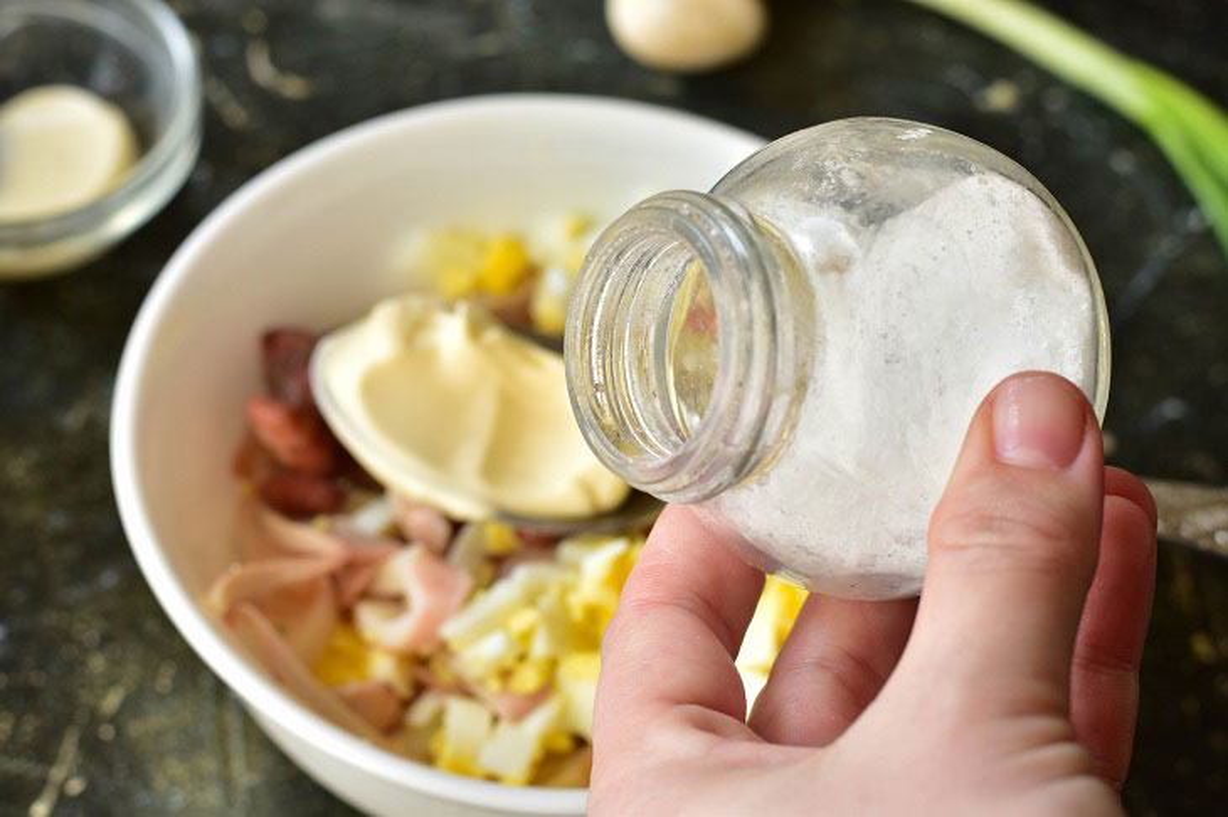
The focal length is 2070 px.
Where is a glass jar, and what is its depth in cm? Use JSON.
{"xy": [828, 342], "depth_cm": 30.7}
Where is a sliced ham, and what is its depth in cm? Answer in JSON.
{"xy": [291, 669], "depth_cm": 40.8}
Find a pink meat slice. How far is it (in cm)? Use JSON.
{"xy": [268, 577], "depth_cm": 42.2}
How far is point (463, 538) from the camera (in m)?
0.435
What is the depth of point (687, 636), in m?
0.330
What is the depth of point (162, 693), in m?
0.439
